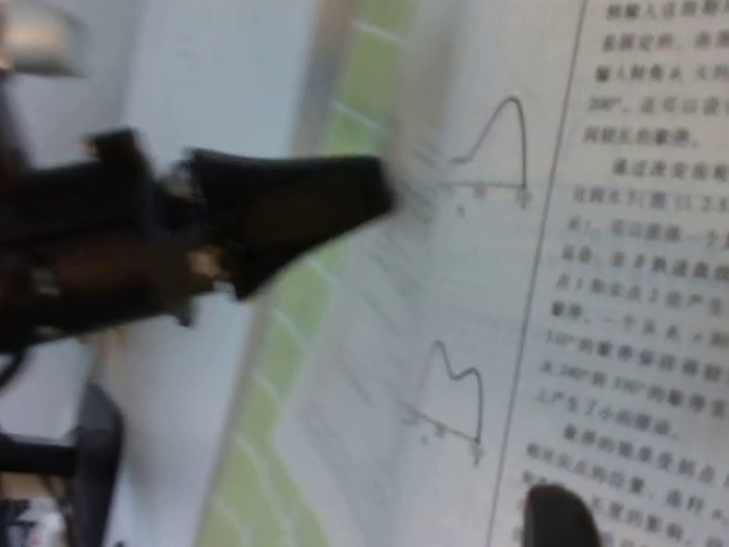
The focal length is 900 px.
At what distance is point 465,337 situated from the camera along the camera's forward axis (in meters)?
0.295

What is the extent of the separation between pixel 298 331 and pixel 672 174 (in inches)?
11.07

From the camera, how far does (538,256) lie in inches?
10.52

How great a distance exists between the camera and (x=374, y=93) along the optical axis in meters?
0.443

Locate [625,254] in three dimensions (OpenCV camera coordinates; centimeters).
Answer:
(6.7, -0.5, 23.4)

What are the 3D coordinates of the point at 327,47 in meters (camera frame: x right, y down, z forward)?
(-0.023, -0.140, 0.569)

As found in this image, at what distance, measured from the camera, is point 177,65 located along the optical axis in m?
0.969

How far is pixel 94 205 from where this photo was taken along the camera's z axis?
1.079 ft

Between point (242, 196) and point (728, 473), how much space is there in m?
0.210

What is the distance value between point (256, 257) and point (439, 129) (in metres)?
0.085

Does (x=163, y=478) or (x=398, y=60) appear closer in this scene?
(x=398, y=60)

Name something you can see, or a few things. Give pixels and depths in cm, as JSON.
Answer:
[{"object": "printed page", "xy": [619, 232], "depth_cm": 24.1}]

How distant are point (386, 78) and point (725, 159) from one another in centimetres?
24.4

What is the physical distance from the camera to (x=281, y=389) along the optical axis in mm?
497

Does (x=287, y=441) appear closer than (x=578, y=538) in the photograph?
No

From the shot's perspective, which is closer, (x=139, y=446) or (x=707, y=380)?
(x=707, y=380)

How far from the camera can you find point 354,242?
39.1cm

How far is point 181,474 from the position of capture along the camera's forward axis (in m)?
0.710
